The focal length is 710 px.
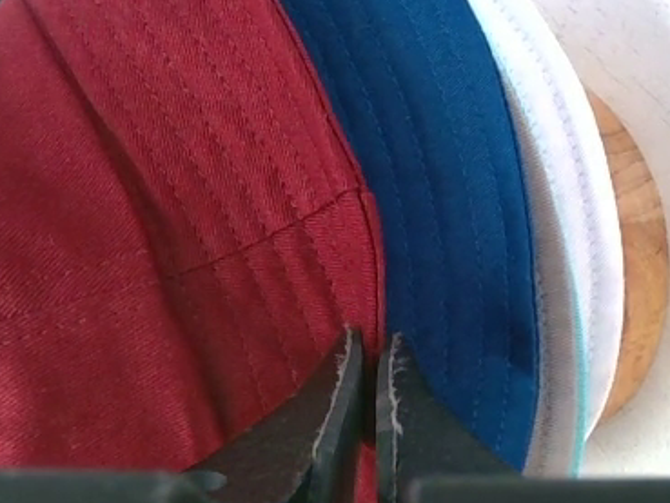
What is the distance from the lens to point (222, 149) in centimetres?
14.4

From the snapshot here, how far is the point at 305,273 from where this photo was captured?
0.14 meters

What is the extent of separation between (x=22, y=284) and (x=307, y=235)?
0.05 meters

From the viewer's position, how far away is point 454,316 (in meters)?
0.15

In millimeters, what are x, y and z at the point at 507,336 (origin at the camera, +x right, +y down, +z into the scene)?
(36, 18, 145)

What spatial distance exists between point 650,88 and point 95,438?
19.7 cm

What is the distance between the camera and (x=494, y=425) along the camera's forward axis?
0.15 meters

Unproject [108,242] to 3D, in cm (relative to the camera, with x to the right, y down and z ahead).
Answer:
(-4.4, -0.2, 14.4)

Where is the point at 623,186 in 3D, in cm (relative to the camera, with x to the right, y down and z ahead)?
(9.3, -2.1, 22.3)

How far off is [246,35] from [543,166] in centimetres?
6.4

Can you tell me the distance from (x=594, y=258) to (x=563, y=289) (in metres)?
0.01

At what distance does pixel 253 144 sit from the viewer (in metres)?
0.14

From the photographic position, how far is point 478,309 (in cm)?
14.5

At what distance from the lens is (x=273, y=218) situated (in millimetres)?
142

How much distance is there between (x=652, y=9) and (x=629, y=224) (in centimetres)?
7.2

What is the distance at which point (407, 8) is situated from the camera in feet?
0.48

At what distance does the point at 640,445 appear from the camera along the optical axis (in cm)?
24.7

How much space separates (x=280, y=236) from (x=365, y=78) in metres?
0.04
